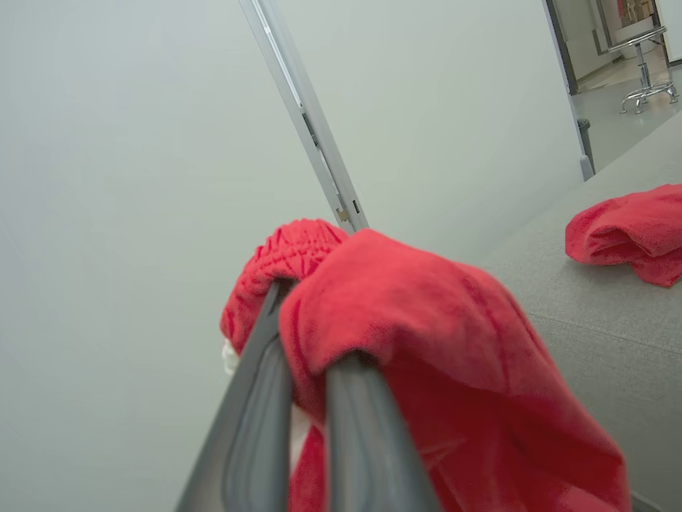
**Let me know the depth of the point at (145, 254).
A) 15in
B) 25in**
B) 25in

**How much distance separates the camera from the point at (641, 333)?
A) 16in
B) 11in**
A) 16in

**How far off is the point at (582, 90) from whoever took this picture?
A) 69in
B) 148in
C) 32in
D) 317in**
B) 148in

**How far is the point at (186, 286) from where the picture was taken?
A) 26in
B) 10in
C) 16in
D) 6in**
A) 26in

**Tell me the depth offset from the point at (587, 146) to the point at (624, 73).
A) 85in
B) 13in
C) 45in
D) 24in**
A) 85in

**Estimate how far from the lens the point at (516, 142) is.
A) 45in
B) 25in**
A) 45in

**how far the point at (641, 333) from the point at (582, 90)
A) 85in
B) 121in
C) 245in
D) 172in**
D) 172in

